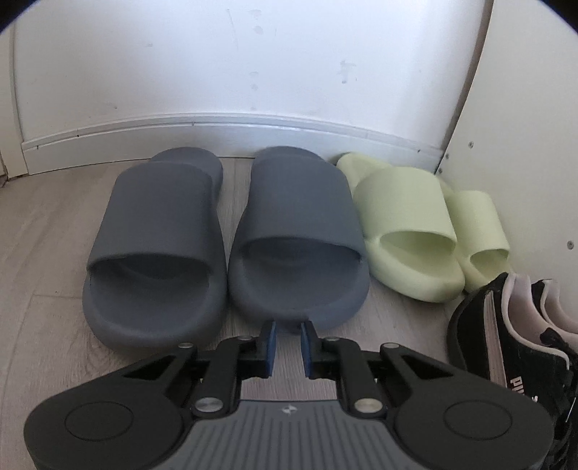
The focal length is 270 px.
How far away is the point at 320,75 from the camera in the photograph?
300mm

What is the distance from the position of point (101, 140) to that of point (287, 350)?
1.252 feet

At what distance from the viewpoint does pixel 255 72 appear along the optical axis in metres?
0.286

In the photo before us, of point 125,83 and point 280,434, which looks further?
point 125,83

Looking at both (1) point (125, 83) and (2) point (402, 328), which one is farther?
(1) point (125, 83)

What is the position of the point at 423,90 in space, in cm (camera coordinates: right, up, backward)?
(19.8, 25.4, -31.7)

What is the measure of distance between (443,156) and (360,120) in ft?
0.578

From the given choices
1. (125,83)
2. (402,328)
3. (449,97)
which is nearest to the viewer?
(402,328)

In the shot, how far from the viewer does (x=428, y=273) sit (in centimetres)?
23.2

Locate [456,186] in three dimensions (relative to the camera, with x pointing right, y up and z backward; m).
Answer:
(0.270, 0.118, -0.377)

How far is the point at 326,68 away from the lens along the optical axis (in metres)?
0.292

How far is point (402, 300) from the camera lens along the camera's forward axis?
24.2 cm

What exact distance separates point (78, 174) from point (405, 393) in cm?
42.9

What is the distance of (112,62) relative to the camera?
22.5 centimetres

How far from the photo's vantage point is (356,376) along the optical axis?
2.58 inches

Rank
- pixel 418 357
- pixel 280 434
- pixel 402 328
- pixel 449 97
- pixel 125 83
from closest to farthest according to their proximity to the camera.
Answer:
1. pixel 280 434
2. pixel 418 357
3. pixel 402 328
4. pixel 125 83
5. pixel 449 97

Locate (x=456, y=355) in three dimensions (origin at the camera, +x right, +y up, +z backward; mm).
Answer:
(140, -84, -190)

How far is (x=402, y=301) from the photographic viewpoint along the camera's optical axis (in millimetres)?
240

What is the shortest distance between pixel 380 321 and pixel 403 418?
179 mm

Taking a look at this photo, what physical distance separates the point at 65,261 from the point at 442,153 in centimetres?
55.3

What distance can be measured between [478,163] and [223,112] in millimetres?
382

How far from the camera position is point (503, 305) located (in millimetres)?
152

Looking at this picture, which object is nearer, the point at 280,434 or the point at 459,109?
the point at 280,434
